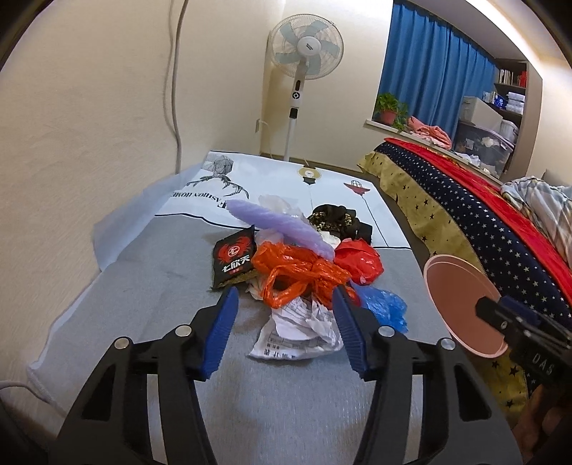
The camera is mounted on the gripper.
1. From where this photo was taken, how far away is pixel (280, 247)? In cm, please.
21.8 cm
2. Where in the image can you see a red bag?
(359, 261)
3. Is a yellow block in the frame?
no
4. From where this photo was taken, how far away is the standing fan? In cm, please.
90.1 cm
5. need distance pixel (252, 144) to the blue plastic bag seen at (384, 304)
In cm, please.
122.2 cm
